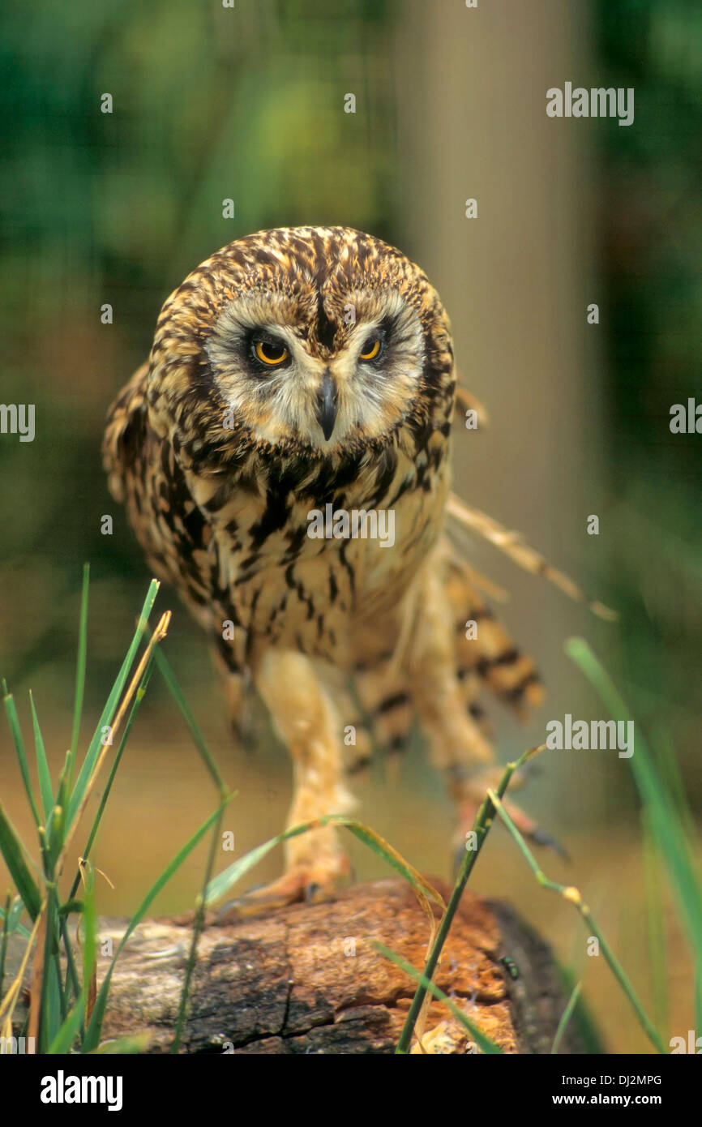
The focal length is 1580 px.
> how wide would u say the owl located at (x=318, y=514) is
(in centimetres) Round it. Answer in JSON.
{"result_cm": 15}
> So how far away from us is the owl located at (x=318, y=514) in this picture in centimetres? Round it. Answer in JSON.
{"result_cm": 77}
